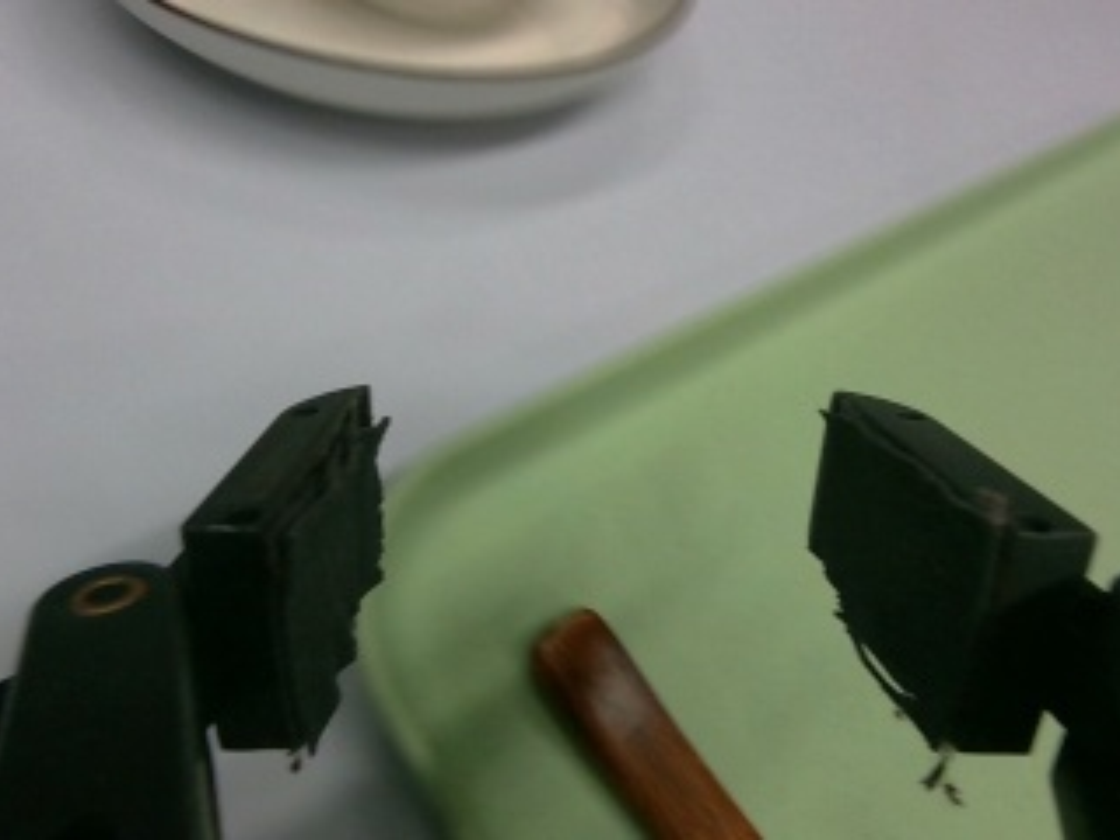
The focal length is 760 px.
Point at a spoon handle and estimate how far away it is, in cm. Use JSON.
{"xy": [666, 782], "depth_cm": 12.0}
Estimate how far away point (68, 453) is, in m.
0.139
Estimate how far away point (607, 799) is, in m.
0.122
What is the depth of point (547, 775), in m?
0.122
